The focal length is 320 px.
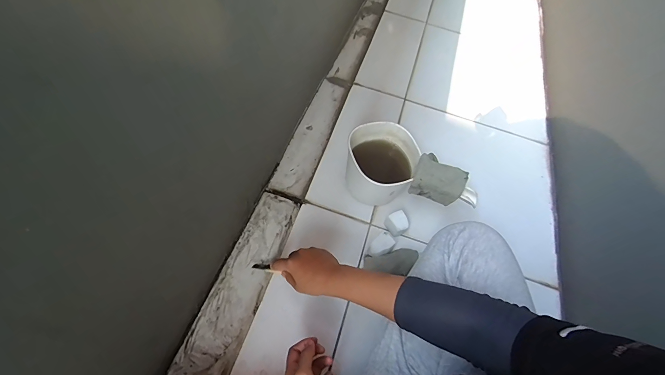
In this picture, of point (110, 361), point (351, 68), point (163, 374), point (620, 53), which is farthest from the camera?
point (351, 68)

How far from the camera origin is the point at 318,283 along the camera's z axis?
0.488 meters

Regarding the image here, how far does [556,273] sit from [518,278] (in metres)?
0.284

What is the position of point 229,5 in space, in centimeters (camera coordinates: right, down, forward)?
(-10.6, -18.7, 32.6)

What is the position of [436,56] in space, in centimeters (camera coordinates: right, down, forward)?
(31.7, -39.9, 97.4)

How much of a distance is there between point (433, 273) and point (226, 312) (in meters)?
0.357

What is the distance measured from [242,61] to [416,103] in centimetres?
60.0

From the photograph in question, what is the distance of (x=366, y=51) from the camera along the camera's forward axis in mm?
958

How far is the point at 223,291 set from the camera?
0.573 meters

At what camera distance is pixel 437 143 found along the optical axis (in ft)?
2.745

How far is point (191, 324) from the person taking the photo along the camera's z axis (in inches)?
21.27

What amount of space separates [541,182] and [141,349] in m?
0.873

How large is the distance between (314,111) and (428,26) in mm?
551

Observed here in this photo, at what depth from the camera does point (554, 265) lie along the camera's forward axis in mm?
667

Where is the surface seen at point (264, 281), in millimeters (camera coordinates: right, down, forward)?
(-127, 175, 591)

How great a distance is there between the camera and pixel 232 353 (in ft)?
1.726

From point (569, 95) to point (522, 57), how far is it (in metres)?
0.413

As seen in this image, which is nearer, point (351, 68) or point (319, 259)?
point (319, 259)

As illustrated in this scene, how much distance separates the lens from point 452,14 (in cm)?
107.8

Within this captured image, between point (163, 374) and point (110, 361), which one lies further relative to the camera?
point (163, 374)

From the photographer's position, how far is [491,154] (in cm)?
81.2

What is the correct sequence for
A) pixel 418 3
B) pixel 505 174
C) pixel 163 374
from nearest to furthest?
pixel 163 374
pixel 505 174
pixel 418 3

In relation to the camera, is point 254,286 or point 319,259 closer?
point 319,259
